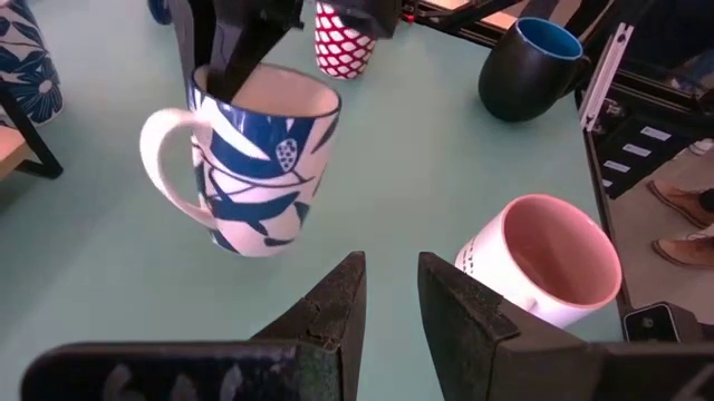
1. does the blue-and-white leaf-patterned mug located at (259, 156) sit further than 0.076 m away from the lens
Yes
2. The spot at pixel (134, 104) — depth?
36.3 cm
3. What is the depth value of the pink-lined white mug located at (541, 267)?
32.8 cm
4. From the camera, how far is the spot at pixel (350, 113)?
42.7 cm
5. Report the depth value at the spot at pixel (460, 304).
7.3 cm
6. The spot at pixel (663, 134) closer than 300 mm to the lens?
No
